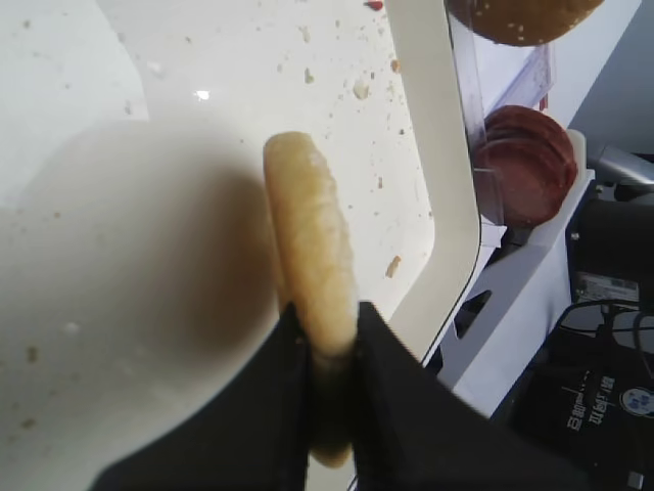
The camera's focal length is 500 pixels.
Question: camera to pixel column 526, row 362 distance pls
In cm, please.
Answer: Looks like 52.9 centimetres.

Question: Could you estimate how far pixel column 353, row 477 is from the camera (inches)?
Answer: Approximately 8.6 inches.

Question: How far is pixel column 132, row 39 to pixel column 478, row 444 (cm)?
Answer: Somewhere around 12.6 centimetres.

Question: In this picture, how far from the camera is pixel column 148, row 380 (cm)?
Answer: The depth is 15.6 centimetres.

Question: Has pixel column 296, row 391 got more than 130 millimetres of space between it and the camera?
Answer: No

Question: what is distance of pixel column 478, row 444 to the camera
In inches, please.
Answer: The depth is 2.4 inches.

